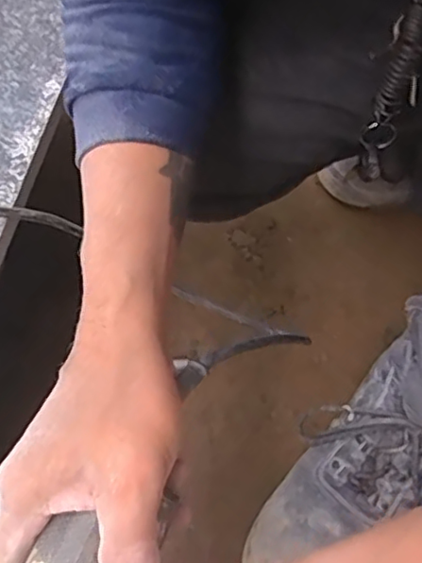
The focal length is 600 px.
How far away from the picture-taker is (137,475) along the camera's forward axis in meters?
0.243

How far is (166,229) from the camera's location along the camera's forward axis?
0.299 metres

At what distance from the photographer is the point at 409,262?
65.7 centimetres

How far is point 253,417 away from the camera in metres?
0.570

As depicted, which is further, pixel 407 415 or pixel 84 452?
pixel 407 415

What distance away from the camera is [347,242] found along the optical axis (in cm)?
67.3

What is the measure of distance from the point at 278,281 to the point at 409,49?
29.4 centimetres

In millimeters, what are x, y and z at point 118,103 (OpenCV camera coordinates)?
(-46, -88, 299)

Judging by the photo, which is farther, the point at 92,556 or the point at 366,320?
the point at 366,320

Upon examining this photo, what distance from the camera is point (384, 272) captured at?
651mm

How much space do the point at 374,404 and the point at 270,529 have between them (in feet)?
0.408

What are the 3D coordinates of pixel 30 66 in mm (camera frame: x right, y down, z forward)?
(-137, -163, 460)

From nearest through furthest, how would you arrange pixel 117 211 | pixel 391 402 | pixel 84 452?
pixel 84 452, pixel 117 211, pixel 391 402

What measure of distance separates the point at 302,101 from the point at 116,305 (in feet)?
0.672

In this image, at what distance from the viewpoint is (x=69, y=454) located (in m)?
0.252

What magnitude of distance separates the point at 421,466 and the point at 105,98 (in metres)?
0.352

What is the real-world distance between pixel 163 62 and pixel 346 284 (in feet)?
1.290

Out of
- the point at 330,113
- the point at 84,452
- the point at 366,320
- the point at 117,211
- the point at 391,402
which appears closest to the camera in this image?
the point at 84,452

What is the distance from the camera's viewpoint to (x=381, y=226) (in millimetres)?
687

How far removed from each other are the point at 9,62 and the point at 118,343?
0.296 metres

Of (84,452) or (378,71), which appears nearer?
(84,452)

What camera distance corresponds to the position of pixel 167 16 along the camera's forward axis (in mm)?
307

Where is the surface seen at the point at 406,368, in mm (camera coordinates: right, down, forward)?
(143, 64, 437)
